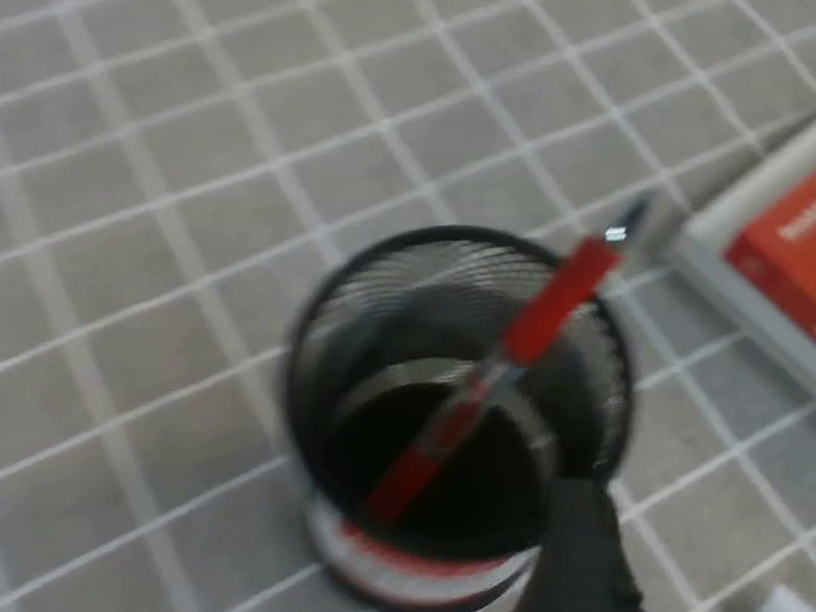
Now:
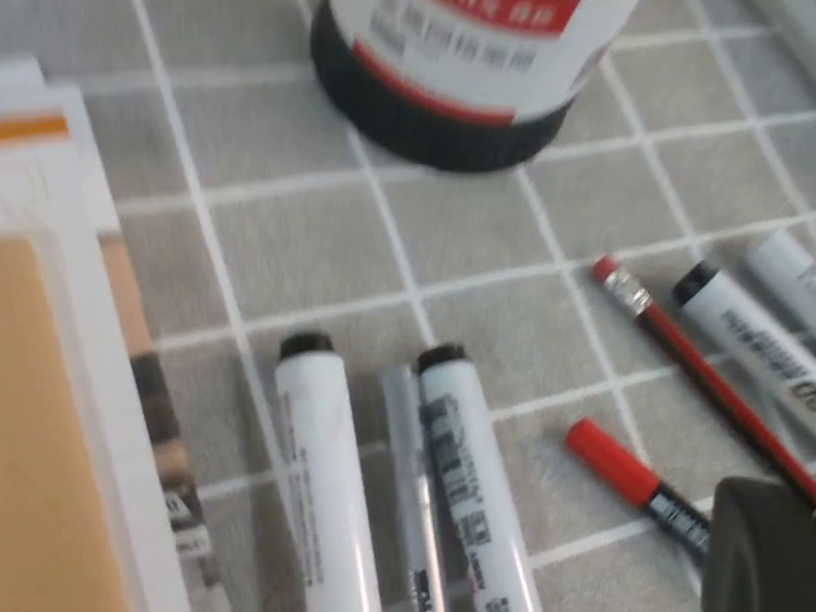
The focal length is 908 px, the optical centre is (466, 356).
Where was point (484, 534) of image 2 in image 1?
out of view
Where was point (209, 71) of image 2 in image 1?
[234, 602]
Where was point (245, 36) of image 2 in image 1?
[257, 549]
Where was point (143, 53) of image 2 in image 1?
[176, 606]
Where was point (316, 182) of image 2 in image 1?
out of view
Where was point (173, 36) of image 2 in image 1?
[197, 577]
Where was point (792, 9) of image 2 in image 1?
[745, 313]
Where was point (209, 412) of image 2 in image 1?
out of view
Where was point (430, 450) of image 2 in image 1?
out of view
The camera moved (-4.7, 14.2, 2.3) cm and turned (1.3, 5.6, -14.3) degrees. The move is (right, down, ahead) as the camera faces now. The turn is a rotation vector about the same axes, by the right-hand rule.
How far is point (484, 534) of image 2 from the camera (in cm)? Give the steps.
Match in image 1: out of view, so can't triangulate
Estimated depth ≈ 21.3 cm
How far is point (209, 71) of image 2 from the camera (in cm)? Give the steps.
Match in image 1: (234, 602)
Lens distortion: small
Without the rotation = (234, 602) rotated by (-1.3, -5.6, 14.3) degrees = (77, 554)
Parallax in y = 554 − 71 = 483 px
Pixels from centre = 554 − 356 = 198 px
Depth = (focal length × move down − pixels from centre × move ahead) ÷ parallax = (908 × 14.2 − 198 × 2.3) ÷ 483 = (12893.6 − 455.4) ÷ 483 = 12438.2 ÷ 483 = 25.8 cm
